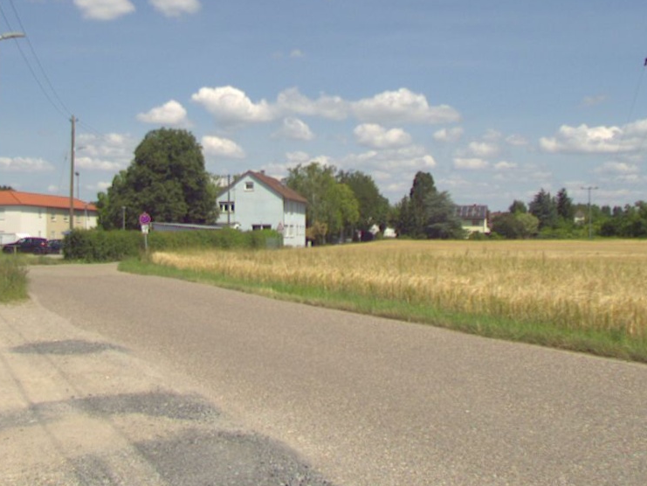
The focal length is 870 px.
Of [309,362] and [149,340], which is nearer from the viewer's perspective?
[309,362]

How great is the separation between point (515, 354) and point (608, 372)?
139cm

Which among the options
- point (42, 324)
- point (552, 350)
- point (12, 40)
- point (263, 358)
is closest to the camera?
point (263, 358)

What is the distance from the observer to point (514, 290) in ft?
47.0

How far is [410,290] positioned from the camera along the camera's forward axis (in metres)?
16.7

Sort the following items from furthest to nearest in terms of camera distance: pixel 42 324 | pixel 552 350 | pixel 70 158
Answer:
pixel 70 158 → pixel 42 324 → pixel 552 350

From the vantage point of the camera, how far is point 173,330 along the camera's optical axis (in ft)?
41.2

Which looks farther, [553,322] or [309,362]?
[553,322]

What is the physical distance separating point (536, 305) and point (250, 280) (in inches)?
489

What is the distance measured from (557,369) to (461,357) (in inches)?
45.5

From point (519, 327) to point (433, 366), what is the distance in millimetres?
2808

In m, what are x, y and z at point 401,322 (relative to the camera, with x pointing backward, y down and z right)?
(-13.89, 1.20, 1.17)

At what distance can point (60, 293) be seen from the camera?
20741mm

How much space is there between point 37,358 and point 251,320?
4.61 m

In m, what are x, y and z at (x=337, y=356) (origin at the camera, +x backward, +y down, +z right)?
(-9.82, 1.21, 0.13)

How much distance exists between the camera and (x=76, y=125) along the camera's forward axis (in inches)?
2175

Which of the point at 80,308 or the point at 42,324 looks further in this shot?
the point at 80,308

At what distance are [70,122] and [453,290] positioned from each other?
44.3 m

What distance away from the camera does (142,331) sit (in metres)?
12.6

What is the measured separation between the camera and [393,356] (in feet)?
32.3

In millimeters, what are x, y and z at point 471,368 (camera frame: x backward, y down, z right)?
(-8885, 1192, 1421)

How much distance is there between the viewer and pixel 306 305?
56.7 feet

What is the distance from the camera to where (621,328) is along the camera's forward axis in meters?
12.3
